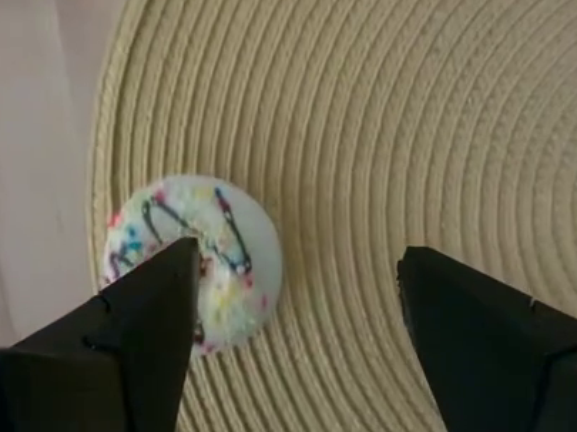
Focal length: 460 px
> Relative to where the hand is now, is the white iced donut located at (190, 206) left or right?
left
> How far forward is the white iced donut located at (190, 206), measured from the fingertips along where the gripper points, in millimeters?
13 millimeters
